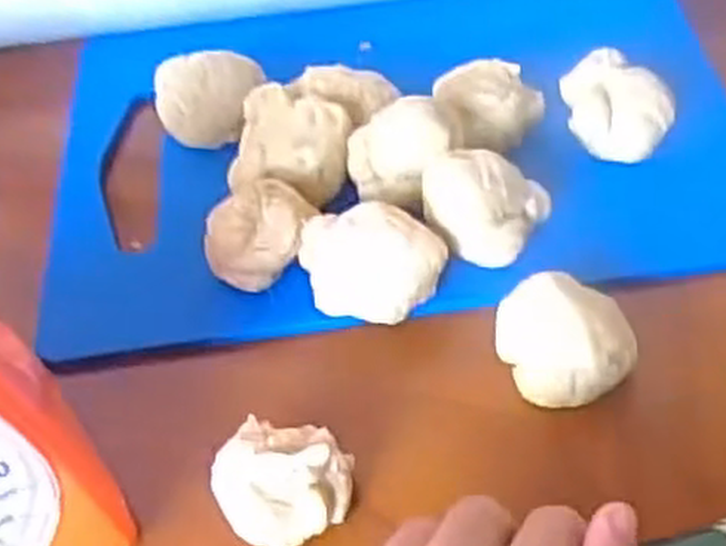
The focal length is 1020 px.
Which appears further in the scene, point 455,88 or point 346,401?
point 455,88

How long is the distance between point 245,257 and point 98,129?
0.503 ft

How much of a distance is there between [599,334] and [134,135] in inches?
10.84

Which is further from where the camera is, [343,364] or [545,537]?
[343,364]

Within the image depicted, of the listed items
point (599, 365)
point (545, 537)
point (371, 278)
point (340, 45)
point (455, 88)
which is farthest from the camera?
point (340, 45)

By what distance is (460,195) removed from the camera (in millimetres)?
433

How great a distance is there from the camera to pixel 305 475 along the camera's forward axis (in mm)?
366

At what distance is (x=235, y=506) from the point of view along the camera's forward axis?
36.7cm

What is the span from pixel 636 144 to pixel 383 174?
0.120 metres

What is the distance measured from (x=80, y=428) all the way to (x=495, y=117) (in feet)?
0.752

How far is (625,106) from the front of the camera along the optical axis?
471 mm

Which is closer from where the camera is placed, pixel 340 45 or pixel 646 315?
pixel 646 315

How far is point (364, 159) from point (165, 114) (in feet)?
0.364

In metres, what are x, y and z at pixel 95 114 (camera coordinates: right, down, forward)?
(-0.136, -0.082, 0.550)

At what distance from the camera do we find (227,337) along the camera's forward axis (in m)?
0.439

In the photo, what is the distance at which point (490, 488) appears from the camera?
38.6 cm

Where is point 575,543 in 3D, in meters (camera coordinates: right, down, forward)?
(0.062, 0.079, 0.291)

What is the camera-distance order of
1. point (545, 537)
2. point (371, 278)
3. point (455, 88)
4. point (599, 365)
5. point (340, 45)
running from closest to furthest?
point (545, 537) → point (599, 365) → point (371, 278) → point (455, 88) → point (340, 45)

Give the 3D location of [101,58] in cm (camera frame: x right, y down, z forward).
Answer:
(-13.9, -11.6, 57.7)

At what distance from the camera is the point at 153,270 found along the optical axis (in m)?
0.477

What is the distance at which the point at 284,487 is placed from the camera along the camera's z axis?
36.5 cm

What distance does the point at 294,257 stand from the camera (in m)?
0.446

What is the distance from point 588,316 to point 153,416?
0.581ft
